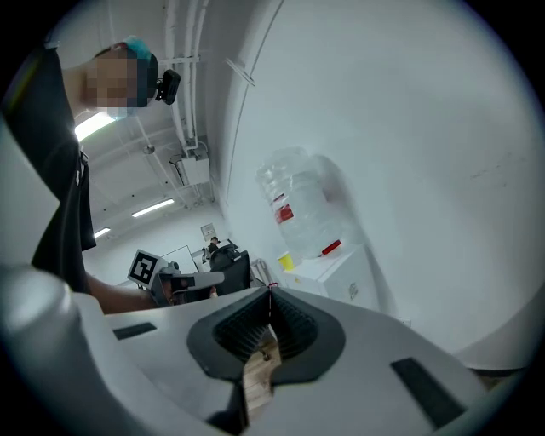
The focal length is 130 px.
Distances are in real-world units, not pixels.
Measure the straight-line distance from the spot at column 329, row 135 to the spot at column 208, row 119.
2273 mm
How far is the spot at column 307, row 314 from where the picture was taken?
62 mm
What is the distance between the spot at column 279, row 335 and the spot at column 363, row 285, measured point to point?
540 mm
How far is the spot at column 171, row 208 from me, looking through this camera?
3619 mm
